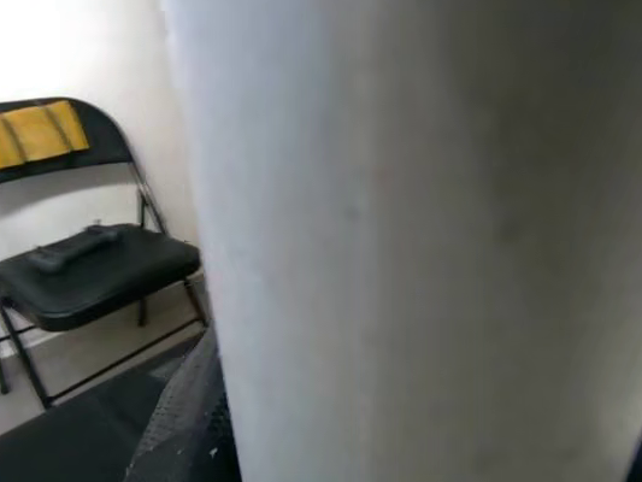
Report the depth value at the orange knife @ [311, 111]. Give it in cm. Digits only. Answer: Not in view.
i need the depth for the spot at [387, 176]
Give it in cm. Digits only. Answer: 5.0
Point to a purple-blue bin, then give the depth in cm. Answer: Purple-blue bin not visible.
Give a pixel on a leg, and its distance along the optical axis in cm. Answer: [447, 211], 5.0 centimetres
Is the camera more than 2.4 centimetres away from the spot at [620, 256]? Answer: Yep.
